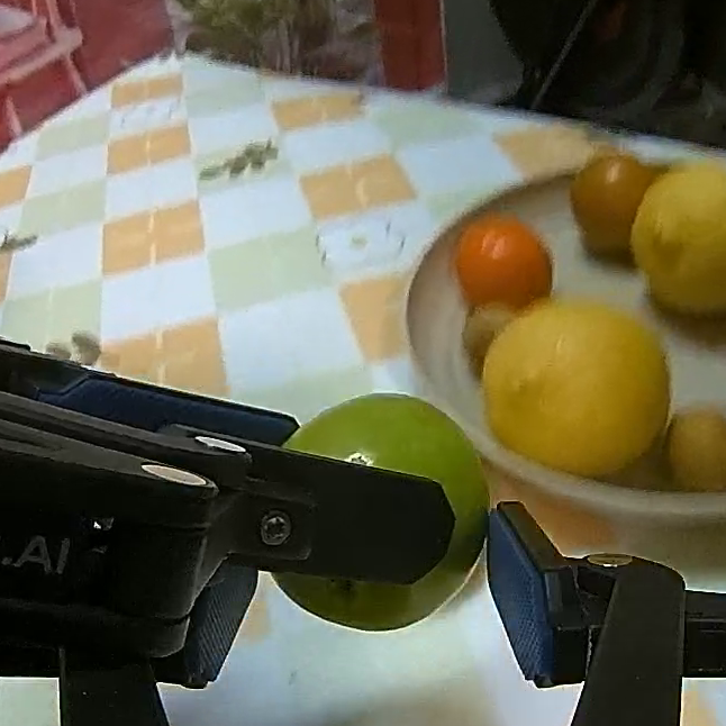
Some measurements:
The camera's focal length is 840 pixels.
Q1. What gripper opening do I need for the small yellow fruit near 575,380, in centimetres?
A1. 5.8 cm

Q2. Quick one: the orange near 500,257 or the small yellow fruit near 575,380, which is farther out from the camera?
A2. the orange

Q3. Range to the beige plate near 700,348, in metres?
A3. 0.301 m

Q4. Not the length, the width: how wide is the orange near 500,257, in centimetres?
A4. 3.7 cm

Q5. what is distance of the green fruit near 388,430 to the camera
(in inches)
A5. 5.7 in

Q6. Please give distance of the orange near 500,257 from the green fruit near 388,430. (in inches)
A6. 7.2 in

